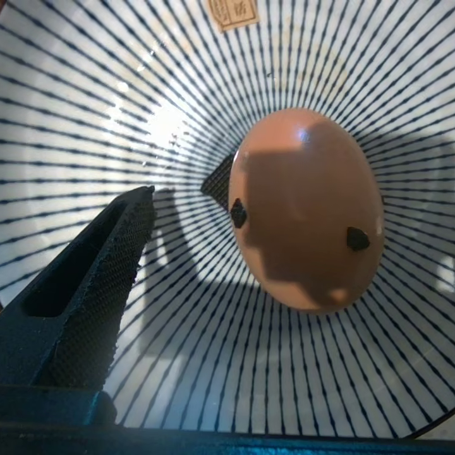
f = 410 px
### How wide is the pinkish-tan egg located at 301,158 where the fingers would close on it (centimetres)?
~4.0 centimetres

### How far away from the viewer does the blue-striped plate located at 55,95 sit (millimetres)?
~122 millimetres

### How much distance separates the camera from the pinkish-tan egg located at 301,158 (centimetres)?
~10.2 centimetres

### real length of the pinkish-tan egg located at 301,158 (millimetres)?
~57 millimetres

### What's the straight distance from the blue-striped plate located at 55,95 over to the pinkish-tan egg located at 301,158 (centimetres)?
~7.9 centimetres

